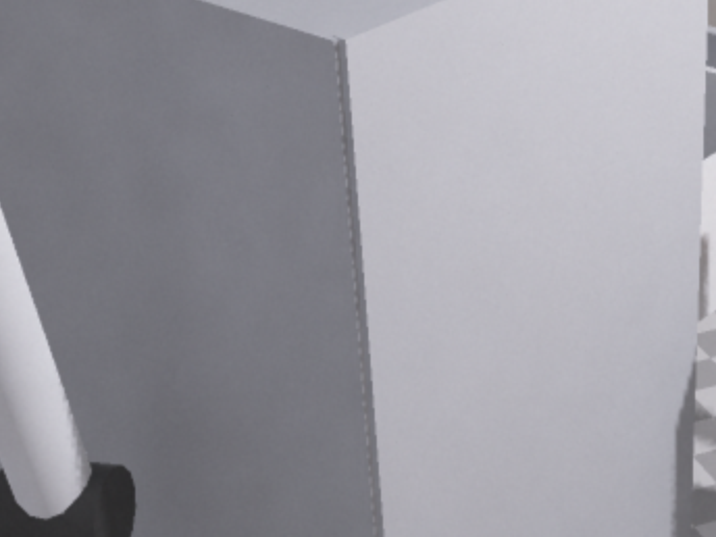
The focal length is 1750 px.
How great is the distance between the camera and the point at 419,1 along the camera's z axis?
913 mm

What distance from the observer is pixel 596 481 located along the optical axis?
1.165 meters

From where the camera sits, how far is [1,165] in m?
1.145

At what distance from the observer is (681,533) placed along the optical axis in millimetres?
1277

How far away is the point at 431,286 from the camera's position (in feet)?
3.195

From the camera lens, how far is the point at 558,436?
1114 millimetres

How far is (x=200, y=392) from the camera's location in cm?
108.3

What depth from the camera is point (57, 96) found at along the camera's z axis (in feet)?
3.500

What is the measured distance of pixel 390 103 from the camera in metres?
0.904
